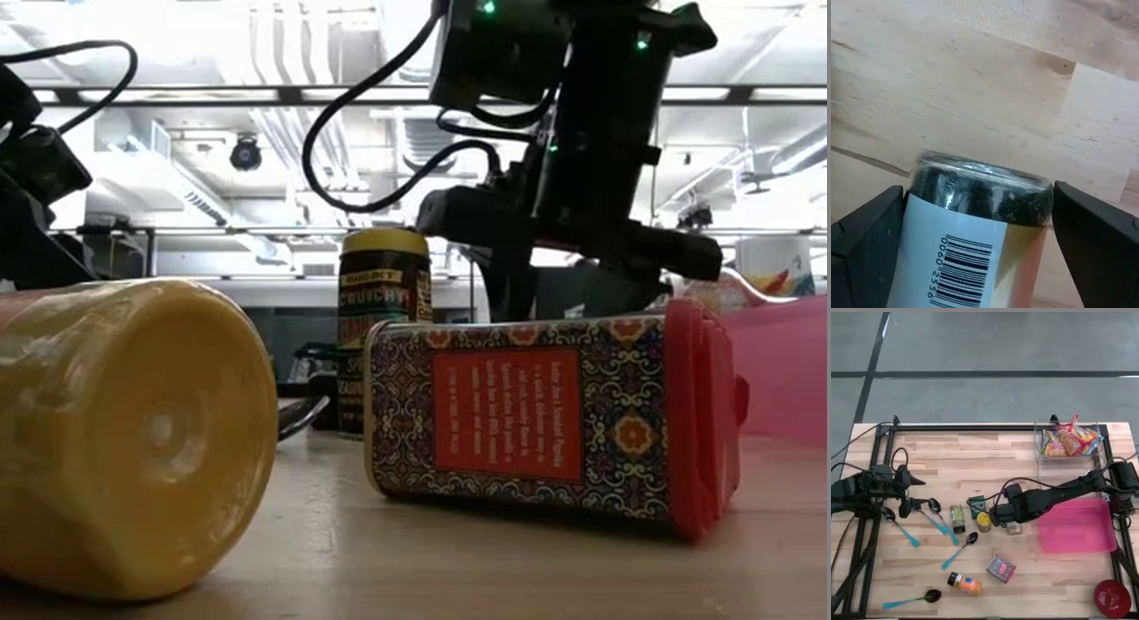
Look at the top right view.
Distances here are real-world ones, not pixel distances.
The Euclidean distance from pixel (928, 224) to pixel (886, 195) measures 0.7 inches.
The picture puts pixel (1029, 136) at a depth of 5.7 inches.
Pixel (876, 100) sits 5.5 inches from the camera.
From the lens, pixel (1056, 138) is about 5.8 inches away.
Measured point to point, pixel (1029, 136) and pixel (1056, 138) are 0.5 inches apart.
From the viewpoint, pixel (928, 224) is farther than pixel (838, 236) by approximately 0.9 inches.
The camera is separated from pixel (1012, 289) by 3.6 inches.
